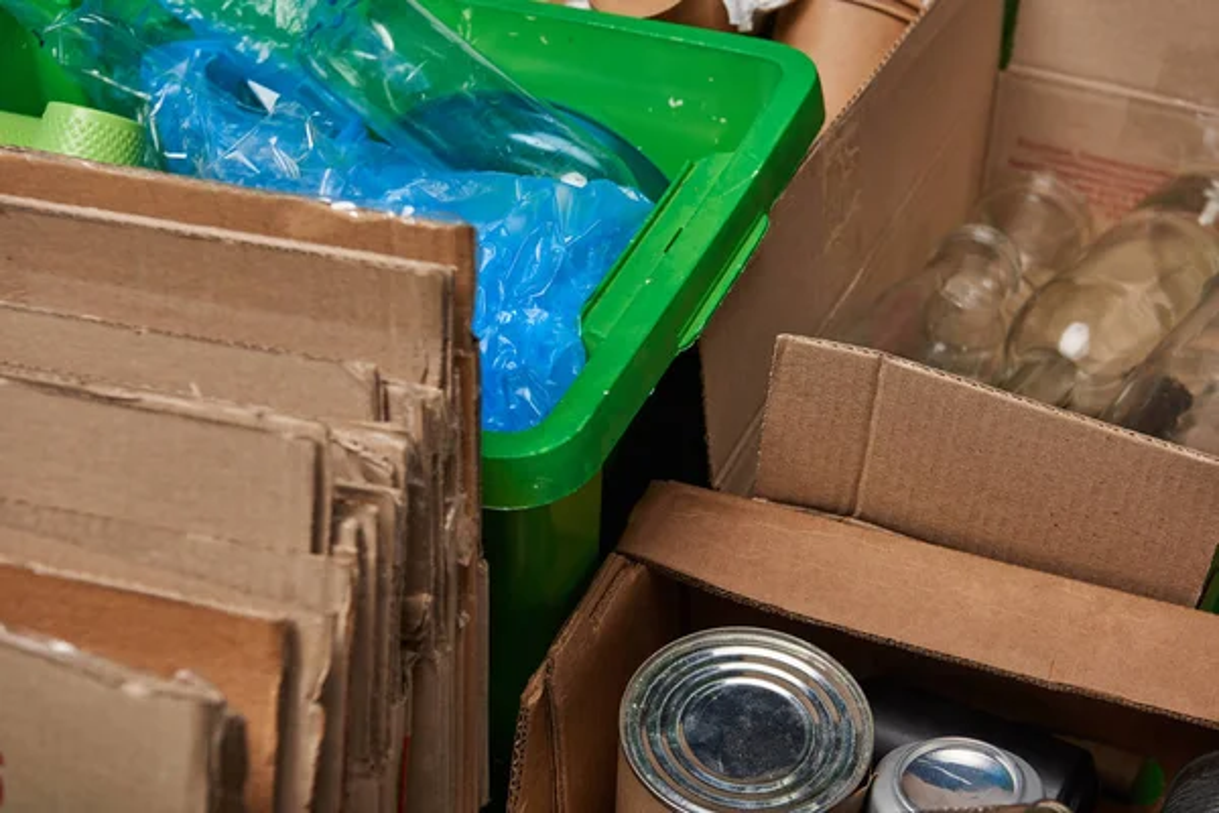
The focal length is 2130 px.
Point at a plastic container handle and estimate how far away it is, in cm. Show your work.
Position in the image: (724, 283)
Edges: (679, 350), (766, 218)
Size in pixels = sqrt((766 - 679)^2 + (350 - 218)^2) = 158 px
Real size: about 7.1 cm
Distance from the camera = focal length * real size / size in pixels = 2130 * 7.1 / 158 = 95.7 cm
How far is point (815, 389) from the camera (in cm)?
90.9
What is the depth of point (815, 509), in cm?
94.1
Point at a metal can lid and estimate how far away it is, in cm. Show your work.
Position in the image: (746, 724)
Edges: (620, 714), (872, 736)
Size in pixels = sqrt((872 - 620)^2 + (736 - 714)^2) = 253 px
Real size: about 10.2 cm
Distance from the camera = focal length * real size / size in pixels = 2130 * 10.2 / 253 = 85.9 cm
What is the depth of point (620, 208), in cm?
97.9
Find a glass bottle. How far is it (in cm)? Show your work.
Position in the image: (949, 307)
Edges: (888, 352), (1016, 253)
Size in pixels = sqrt((1016 - 888)^2 + (352 - 253)^2) = 162 px
Real size: about 9.0 cm
Distance from the camera = focal length * real size / size in pixels = 2130 * 9.0 / 162 = 118.3 cm
